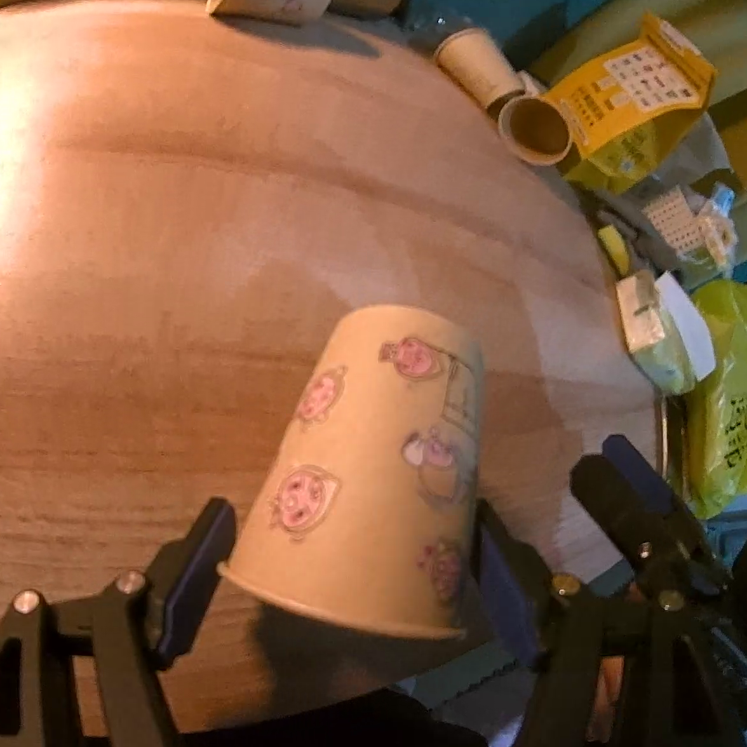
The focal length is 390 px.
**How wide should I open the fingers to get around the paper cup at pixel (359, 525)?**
0.051 meters

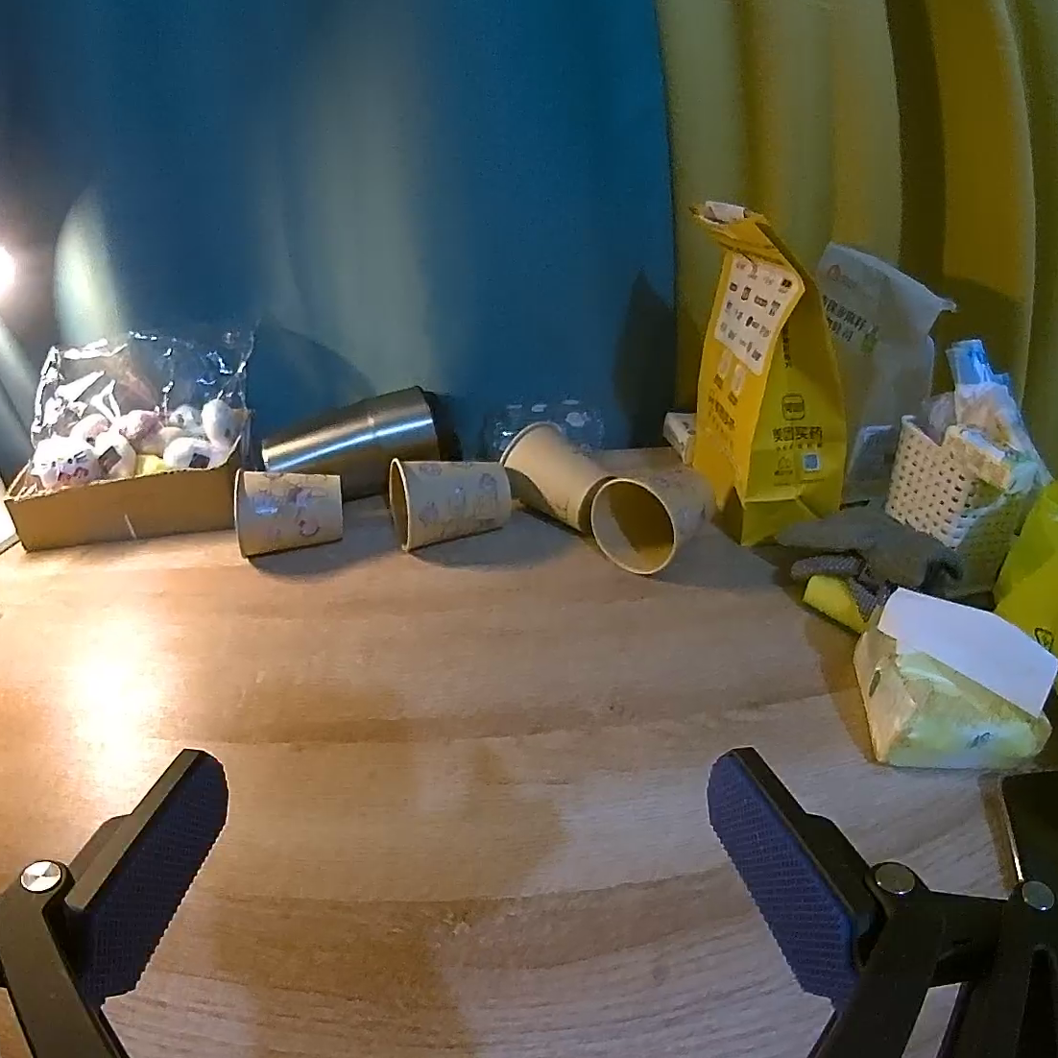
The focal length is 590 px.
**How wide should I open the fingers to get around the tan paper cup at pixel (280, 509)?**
0.059 meters

